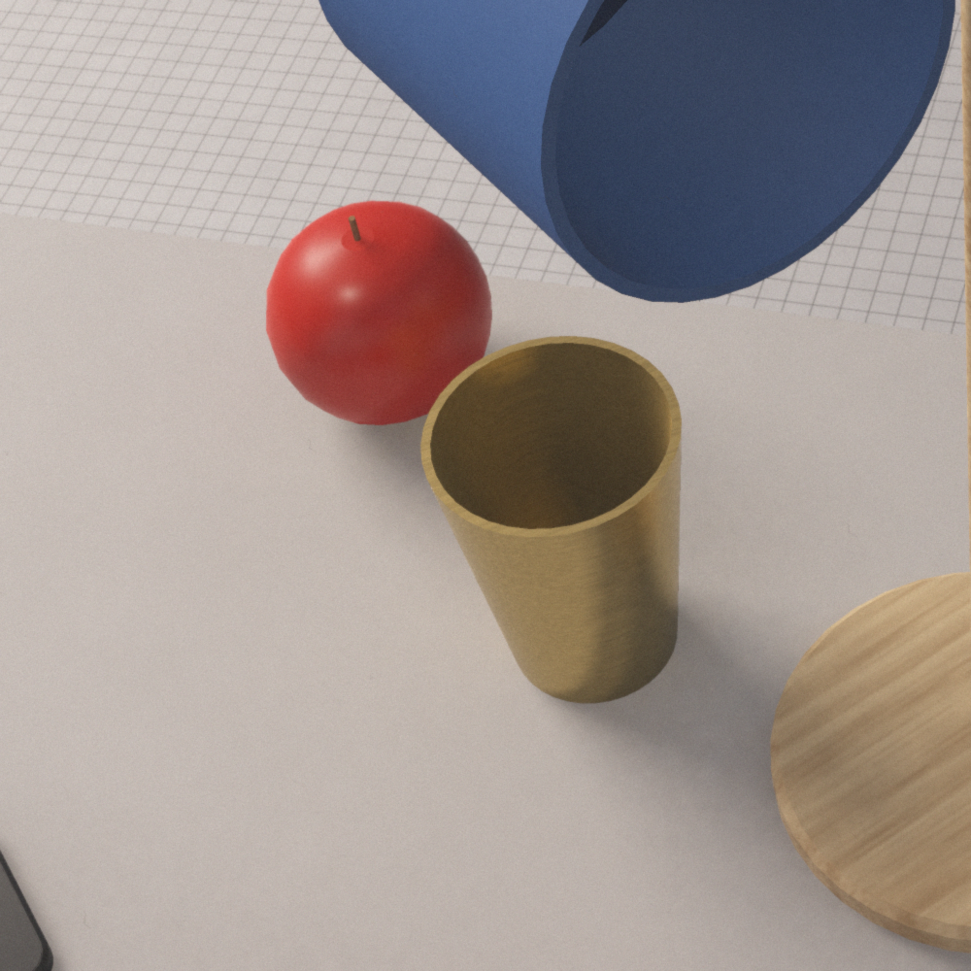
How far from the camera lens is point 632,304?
0.910 m

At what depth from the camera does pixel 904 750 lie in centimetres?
74.9

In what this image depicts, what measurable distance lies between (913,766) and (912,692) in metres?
0.028

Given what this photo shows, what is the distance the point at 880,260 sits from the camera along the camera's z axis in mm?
2059

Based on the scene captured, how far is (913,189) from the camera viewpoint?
6.912 ft

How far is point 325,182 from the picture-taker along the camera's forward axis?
2241 mm

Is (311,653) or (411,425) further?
(411,425)

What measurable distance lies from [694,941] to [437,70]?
0.374m

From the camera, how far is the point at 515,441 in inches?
30.76

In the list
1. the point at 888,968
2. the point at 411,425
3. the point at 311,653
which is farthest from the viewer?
the point at 411,425

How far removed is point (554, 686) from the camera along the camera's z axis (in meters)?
0.792

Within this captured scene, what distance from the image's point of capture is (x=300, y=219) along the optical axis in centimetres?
221.3

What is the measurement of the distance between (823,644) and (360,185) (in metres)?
1.504

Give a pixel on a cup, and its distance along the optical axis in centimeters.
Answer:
(559, 469), 79.5 centimeters

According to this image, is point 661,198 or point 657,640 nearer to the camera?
point 661,198

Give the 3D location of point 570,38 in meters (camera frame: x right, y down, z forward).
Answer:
(0.014, -0.075, 0.402)

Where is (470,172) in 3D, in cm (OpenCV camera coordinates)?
(-1.4, -29.1, 221.6)

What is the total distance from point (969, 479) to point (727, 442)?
21.8 cm
